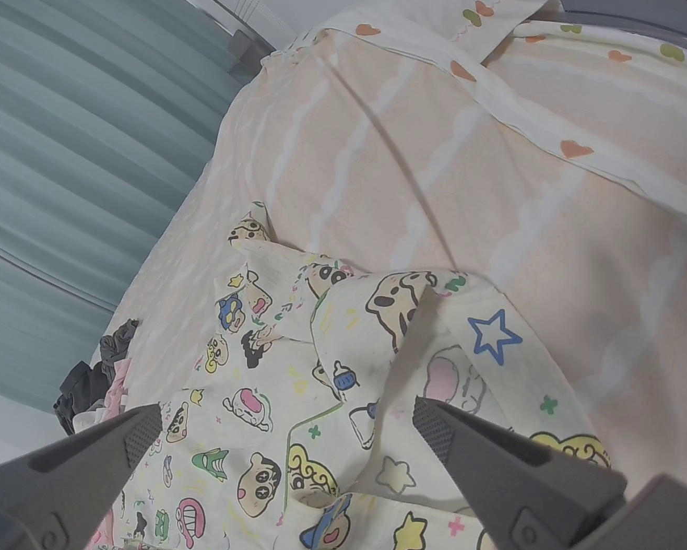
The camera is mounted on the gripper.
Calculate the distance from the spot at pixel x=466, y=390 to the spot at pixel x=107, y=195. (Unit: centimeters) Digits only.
162.3
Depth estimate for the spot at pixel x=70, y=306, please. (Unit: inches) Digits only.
44.4
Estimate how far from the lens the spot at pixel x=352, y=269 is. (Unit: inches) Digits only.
7.3
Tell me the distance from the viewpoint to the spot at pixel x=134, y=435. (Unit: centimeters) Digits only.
5.9
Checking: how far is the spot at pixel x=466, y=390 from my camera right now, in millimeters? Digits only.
130
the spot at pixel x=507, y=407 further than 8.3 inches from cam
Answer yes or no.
no
